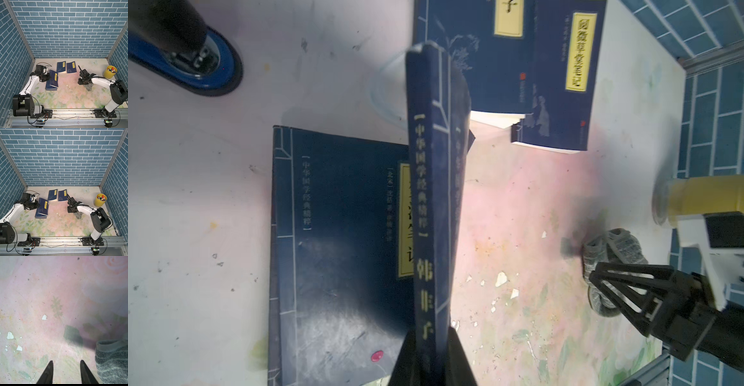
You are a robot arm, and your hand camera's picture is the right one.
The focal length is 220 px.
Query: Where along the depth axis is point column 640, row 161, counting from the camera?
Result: 18.2 inches
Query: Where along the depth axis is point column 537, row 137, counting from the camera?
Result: 11.6 inches
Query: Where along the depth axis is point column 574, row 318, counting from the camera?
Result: 14.6 inches
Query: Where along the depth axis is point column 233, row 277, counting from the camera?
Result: 6.3 inches
